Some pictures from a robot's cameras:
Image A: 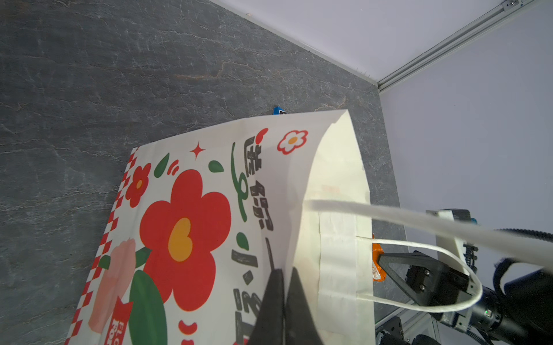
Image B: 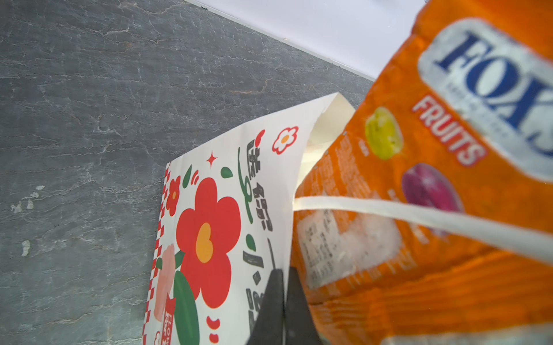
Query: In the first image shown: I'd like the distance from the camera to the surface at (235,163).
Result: 5.2in
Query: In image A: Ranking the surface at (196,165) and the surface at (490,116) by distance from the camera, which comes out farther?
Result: the surface at (490,116)
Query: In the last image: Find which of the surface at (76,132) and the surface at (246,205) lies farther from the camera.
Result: the surface at (76,132)
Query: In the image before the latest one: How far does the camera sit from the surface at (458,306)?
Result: 9.5in
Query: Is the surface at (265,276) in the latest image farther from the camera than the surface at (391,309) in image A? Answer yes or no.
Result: no
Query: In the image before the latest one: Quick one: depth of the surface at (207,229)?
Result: 5.1in
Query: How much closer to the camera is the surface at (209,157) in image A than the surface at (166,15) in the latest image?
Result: 9.6in
